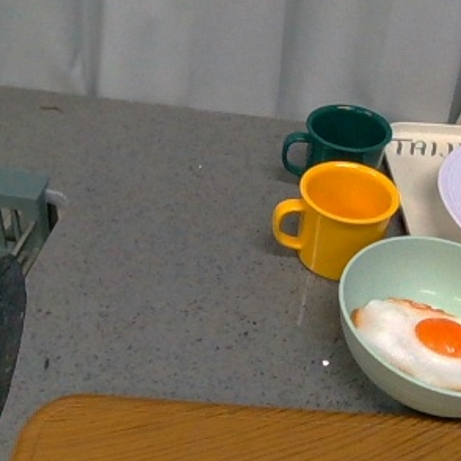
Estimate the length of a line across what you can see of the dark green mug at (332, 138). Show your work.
True size ≈ 9.7 cm
Endpoints: (284, 143), (391, 132)
Apparent size = √((391 − 284)² + (143 − 132)²) = 108 px
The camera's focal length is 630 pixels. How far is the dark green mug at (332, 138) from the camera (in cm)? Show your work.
Depth = focal length × true size ÷ apparent size = 630 × 9.7 ÷ 108 = 56.6 cm
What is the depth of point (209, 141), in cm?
66.0
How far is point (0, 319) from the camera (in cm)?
8.8
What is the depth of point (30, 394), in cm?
39.2
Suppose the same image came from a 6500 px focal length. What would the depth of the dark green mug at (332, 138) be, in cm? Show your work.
Depth = focal length × true size ÷ apparent size = 6500 × 9.7 ÷ 108 = 583.8 cm
